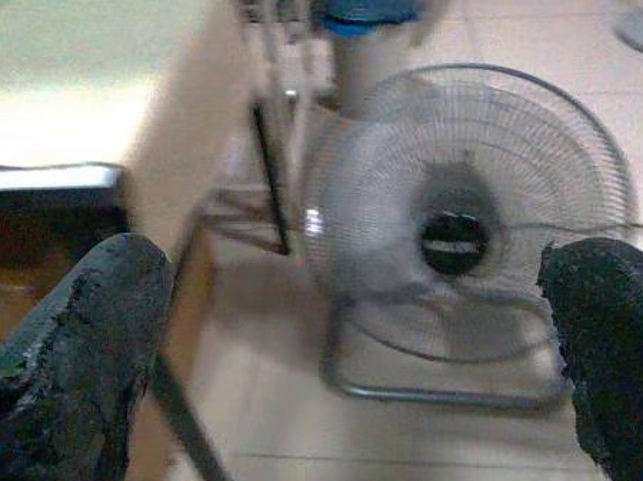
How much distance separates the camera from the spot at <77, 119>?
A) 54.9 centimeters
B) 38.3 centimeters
B)
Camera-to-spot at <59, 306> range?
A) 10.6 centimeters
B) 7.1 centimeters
B)
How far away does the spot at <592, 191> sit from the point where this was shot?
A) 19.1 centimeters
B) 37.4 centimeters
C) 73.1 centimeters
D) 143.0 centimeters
C)
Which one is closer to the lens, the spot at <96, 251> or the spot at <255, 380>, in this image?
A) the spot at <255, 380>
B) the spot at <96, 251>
B)
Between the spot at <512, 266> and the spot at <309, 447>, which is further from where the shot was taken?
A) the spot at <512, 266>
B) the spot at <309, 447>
B)
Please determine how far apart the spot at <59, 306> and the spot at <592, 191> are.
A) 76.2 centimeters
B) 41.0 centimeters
A)
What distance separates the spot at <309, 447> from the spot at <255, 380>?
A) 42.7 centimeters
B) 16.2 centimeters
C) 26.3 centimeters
B)
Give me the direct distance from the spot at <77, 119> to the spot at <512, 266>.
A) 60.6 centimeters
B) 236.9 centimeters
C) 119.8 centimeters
A)
